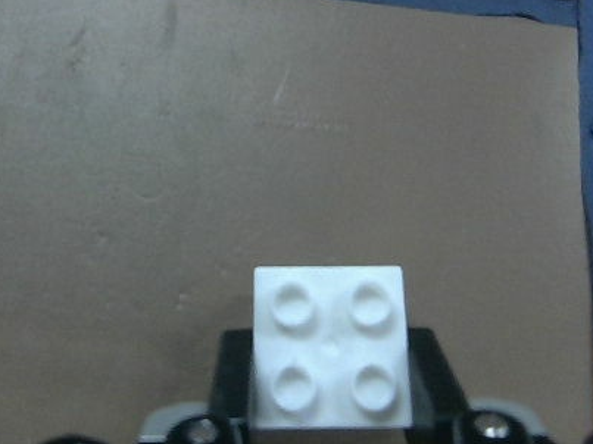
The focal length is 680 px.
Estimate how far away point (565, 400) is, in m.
0.163
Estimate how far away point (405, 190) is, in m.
0.180
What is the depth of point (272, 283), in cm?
14.5
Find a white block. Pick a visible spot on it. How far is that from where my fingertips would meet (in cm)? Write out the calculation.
Where the fingertips would meet: at (327, 372), depth ≈ 16.0 cm
White block: at (330, 325), depth ≈ 14.2 cm
Forward = object depth - fingertip depth = 14.2 - 16.0 = -1.8 cm
Right of the fingertips ≈ -0.1 cm
Down from the fingertips ≈ -1.6 cm
Straight-line distance = √(forward² + right² + down²) = √((-1.8)² + (-0.1)² + (-1.6)²) = 2.4 cm
